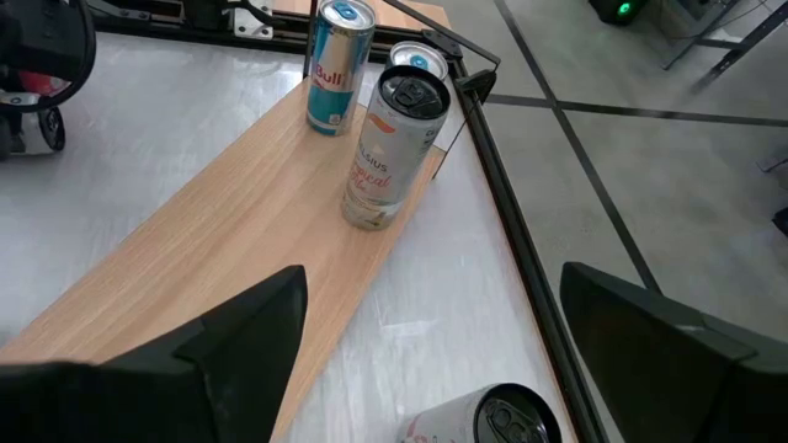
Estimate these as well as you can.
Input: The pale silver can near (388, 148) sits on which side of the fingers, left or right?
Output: For the pale silver can near (388, 148), it's left.
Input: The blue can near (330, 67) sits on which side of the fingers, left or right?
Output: For the blue can near (330, 67), it's left.
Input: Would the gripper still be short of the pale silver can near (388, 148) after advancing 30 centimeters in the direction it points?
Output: no
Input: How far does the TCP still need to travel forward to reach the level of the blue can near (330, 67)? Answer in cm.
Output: Something like 29.3 centimeters.
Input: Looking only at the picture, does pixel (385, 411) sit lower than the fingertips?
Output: Yes.
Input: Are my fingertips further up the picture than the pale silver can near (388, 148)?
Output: No.
